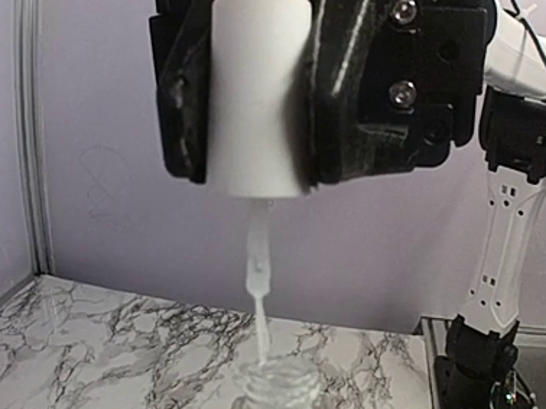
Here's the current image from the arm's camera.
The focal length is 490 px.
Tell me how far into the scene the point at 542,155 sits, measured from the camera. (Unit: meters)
Estimated at 0.415 m.

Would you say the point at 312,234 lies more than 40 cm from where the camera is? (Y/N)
Y

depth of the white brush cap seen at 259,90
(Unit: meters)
That's 0.067 m.

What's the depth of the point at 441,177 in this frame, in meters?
Approximately 0.719 m.

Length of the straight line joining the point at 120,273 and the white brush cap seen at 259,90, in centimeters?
Close to 87.7 cm.

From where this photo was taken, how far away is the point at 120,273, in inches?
It's roughly 34.8 in from the lens.

